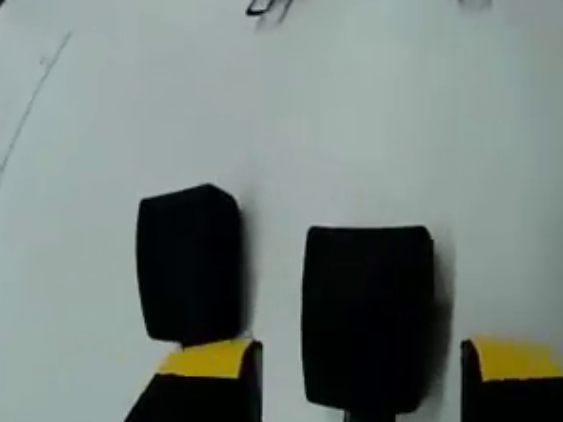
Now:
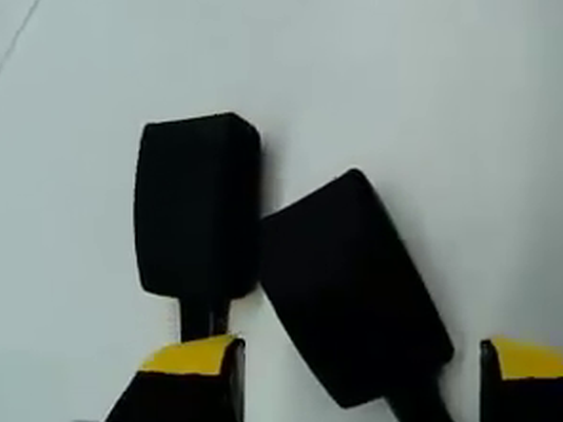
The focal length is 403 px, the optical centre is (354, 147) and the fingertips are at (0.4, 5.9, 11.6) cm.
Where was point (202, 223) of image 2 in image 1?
[194, 277]
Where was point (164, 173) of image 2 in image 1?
[160, 239]
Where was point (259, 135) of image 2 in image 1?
[236, 202]
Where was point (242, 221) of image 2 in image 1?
[228, 274]
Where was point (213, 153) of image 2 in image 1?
[199, 218]
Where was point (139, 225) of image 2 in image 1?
[142, 283]
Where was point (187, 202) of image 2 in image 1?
[180, 261]
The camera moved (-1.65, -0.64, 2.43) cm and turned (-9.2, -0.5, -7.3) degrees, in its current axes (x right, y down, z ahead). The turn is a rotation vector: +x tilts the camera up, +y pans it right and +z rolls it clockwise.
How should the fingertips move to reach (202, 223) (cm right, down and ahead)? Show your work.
Match in image 1: (194, 277)
Lens distortion: too large to triangulate
Estimated depth ≈ 14.2 cm
Right of the camera ≈ -5.7 cm
Down from the camera ≈ 2.9 cm
Offset = (right, down, depth) - fingertips = (-5.7, 2.9, 14.2) - (0.4, 5.9, 11.6) = (-6.1, -3.0, 2.6) cm
Is that point where the fingertips would close? no
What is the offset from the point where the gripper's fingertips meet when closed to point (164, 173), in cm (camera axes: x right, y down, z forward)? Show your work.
Match in image 1: (160, 239)
Lens distortion: too large to triangulate
Estimated depth ≈ 14.9 cm
Right of the camera ≈ -7.6 cm
Down from the camera ≈ 1.1 cm
Offset = (right, down, depth) - fingertips = (-7.6, 1.1, 14.9) - (0.4, 5.9, 11.6) = (-8.0, -4.8, 3.3) cm
Is that point where the fingertips would close? no
